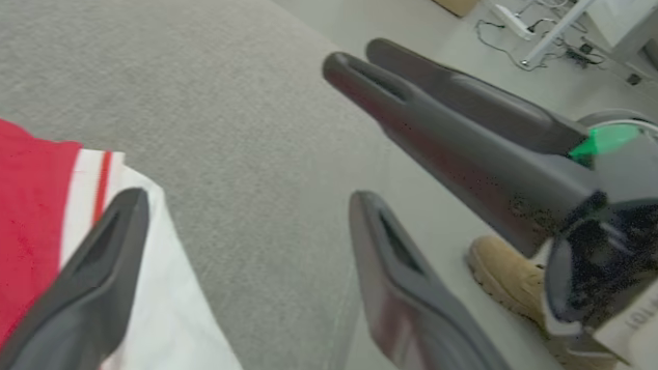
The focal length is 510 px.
Input: The surface at (24, 11) closer than 100 millimetres to the lens? True or false?
Output: False.
Input: The surface at (1, 195) closer than 71 millimetres to the lens? True or false?
Output: False.
Input: The surface at (99, 315) closer than 200 millimetres to the lens? True or false?
Output: True.
Input: The surface at (475, 118) closer than 120 millimetres to the lens? True or false?
Output: False.
Input: The surface at (630, 49) closer than 6000 millimetres to the lens? True or false?
Output: True.
Input: The surface at (487, 43) closer than 1000 millimetres to the lens? True or false?
Output: False.
